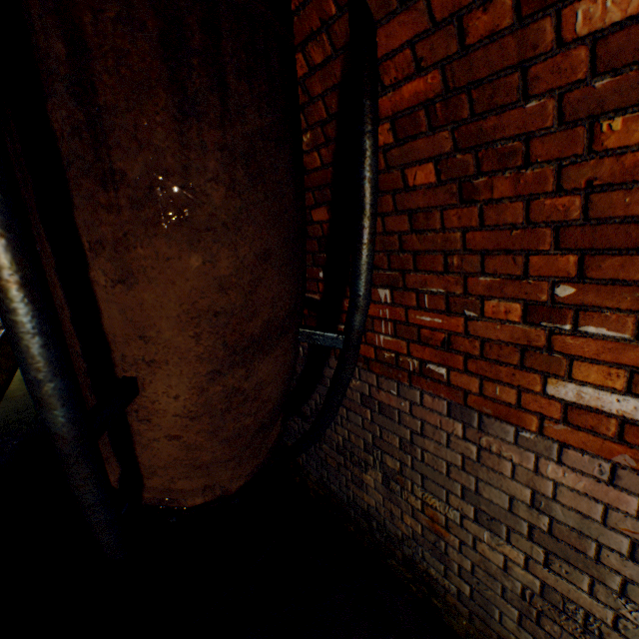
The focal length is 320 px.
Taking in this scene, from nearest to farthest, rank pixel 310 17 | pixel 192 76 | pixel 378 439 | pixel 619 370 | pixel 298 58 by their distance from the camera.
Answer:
pixel 192 76, pixel 619 370, pixel 310 17, pixel 298 58, pixel 378 439

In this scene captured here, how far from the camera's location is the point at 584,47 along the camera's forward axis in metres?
0.80

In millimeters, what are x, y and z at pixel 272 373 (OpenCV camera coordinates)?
(-201, 231, 1354)

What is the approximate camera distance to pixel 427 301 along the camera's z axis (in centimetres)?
152

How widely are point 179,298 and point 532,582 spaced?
199 cm

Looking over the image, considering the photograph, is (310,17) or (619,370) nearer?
(619,370)

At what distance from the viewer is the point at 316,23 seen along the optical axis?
120cm

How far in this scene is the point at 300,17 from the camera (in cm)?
122

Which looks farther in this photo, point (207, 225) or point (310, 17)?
point (310, 17)

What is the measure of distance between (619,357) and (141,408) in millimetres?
1634

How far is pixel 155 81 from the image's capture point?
0.80 metres

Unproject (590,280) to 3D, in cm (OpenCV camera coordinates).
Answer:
(87, -13, 102)

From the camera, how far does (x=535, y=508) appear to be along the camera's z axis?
1392mm

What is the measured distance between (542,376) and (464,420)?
45 centimetres

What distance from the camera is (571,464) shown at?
1234 millimetres

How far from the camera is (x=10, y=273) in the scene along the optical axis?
64 cm

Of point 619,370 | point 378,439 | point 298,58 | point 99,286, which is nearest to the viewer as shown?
point 99,286

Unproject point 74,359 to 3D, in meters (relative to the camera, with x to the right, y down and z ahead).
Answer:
(-0.93, 0.15, 1.21)

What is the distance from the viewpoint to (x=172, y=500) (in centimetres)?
160

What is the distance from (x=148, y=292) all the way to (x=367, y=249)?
81cm

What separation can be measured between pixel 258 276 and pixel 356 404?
140cm

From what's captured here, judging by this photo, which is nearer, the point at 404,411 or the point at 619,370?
the point at 619,370

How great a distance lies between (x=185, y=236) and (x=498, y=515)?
184 cm
